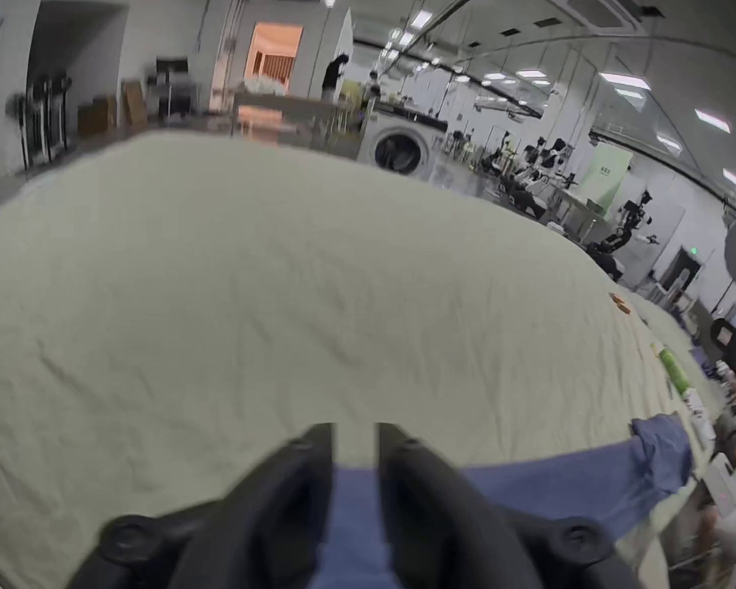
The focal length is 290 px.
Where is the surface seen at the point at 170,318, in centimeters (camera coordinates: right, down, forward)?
(-19.0, 2.2, 23.0)

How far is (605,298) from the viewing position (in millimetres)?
721

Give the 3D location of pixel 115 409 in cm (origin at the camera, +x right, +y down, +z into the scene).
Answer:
(-19.2, 8.7, 14.6)

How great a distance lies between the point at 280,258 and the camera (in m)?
0.36

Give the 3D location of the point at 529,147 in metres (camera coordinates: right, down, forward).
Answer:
(3.522, -3.185, 5.031)

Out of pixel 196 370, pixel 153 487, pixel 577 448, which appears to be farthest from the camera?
pixel 577 448

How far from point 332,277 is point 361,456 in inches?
8.87

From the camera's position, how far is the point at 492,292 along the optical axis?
46.9 cm

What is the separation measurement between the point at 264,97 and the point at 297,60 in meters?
5.22

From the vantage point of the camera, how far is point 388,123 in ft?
6.00

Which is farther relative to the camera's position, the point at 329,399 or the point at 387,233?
the point at 387,233

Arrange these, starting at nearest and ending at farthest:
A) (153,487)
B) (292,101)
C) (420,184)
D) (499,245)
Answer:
(153,487)
(499,245)
(420,184)
(292,101)

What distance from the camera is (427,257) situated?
49.0 centimetres

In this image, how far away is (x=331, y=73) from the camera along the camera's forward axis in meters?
4.22

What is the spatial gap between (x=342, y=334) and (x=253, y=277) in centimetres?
12.6

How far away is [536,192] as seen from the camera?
443.2cm

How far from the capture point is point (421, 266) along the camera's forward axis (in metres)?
0.46

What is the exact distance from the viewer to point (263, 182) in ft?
1.84

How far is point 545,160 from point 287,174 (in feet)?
17.15

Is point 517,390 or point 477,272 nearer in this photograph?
point 517,390

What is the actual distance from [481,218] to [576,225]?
235.00 inches

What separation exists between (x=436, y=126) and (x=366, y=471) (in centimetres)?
222.3

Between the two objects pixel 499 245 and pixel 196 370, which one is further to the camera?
pixel 499 245
